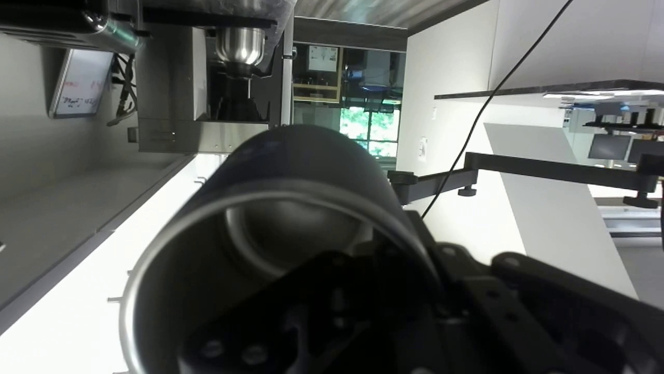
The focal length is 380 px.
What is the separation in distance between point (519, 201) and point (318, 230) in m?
3.081

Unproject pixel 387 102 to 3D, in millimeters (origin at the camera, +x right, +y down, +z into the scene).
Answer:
(772, -1192, 5259)

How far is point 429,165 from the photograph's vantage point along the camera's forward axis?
13.355 ft

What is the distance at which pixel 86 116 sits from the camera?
118.3 centimetres

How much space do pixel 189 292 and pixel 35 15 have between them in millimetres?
694

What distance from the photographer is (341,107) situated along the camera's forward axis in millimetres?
5423

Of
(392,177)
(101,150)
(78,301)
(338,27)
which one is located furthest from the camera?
(338,27)

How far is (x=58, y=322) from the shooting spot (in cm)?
33.6

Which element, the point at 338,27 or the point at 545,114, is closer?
the point at 545,114

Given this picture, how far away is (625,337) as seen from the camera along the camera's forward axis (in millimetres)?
94

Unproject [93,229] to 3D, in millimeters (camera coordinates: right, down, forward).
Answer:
(-305, 52, 488)

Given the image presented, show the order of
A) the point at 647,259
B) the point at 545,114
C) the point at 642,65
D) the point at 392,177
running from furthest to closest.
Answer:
the point at 647,259, the point at 545,114, the point at 642,65, the point at 392,177

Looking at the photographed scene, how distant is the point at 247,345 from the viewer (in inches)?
3.36

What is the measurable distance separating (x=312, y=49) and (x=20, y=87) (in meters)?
4.805

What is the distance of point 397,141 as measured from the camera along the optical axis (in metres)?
5.283

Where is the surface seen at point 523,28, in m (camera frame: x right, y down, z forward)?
(1.451, -1.214, 2.890)

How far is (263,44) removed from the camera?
1.334 m

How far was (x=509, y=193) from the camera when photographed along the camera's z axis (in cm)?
294.6

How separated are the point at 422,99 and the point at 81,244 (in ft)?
13.769

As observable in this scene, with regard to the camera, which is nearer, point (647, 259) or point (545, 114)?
point (545, 114)

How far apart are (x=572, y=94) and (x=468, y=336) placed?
2.378 metres

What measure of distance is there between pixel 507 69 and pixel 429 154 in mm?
1240

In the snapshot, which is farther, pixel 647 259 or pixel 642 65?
pixel 647 259
